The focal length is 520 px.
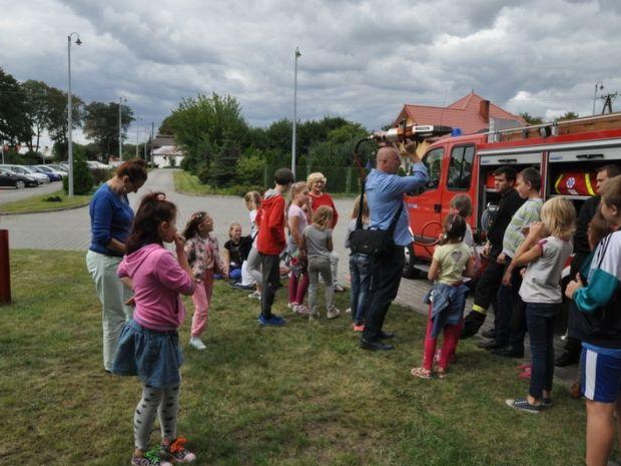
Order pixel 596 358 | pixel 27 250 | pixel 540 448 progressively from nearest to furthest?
pixel 596 358 → pixel 540 448 → pixel 27 250

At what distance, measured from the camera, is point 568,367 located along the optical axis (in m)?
5.02

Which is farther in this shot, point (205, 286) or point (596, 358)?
point (205, 286)

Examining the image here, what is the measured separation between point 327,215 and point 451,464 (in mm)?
3438

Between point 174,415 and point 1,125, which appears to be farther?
point 1,125

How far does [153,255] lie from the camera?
302 cm

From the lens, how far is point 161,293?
3.10 metres

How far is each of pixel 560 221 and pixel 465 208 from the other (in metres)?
1.63

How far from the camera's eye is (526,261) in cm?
410

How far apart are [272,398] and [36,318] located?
11.8 ft

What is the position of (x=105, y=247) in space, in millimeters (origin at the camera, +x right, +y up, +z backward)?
(-1597, -109, -4107)

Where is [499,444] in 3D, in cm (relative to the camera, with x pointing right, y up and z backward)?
(125, -140, -345)

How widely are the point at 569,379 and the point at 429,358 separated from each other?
1329 millimetres

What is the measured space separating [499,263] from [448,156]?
338cm

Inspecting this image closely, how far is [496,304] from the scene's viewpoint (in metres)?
5.66

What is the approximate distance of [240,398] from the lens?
13.5 feet

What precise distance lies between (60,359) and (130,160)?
2096 millimetres

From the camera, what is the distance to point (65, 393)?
4.19 metres

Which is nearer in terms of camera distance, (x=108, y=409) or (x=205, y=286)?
(x=108, y=409)

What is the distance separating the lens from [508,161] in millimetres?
6730

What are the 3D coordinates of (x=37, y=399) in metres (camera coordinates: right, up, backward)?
(-2.10, -1.28, -4.06)

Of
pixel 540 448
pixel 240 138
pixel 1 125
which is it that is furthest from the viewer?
pixel 1 125

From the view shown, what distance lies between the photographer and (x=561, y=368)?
16.4 ft
